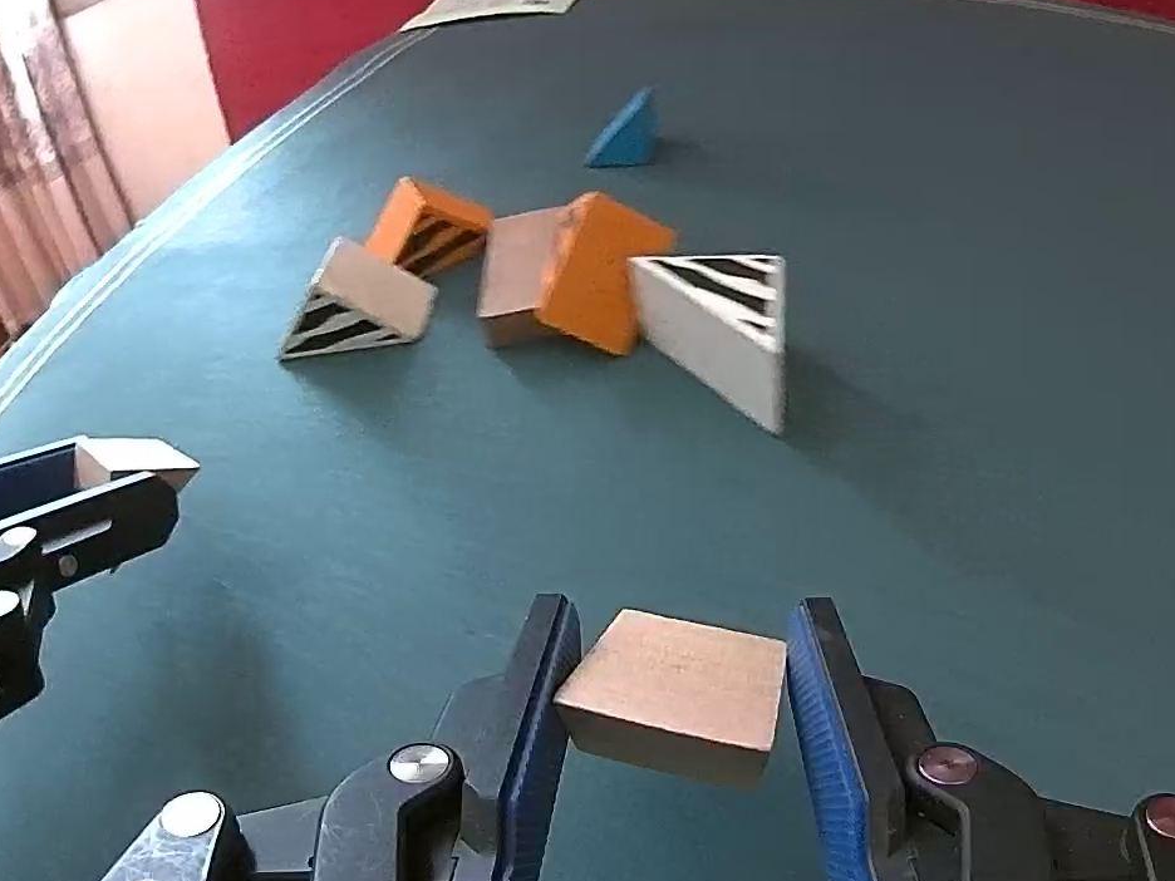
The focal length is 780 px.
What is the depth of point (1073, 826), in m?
0.070
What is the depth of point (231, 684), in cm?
16.1
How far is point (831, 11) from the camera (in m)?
0.452
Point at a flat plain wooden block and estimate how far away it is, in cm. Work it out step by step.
Location: (677, 695)
Edges: (572, 673), (778, 719)
Size in the image = sqrt((778 - 572)^2 + (719 - 673)^2) = 211 px
True size ≈ 3.0 cm
Distance = focal length * true size / size in the image = 780 * 3.0 / 211 = 11.1 cm
